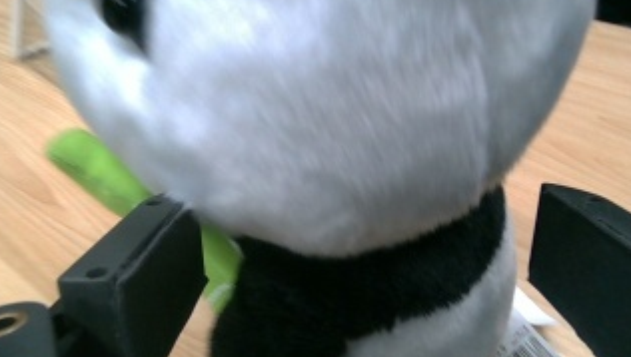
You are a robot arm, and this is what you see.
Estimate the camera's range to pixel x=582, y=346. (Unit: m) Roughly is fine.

0.20

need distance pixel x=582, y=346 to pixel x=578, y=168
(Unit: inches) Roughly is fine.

5

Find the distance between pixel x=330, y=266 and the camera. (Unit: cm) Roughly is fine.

10

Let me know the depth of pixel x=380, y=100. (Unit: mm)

73

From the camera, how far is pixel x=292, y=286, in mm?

98

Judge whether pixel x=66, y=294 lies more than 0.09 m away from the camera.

No

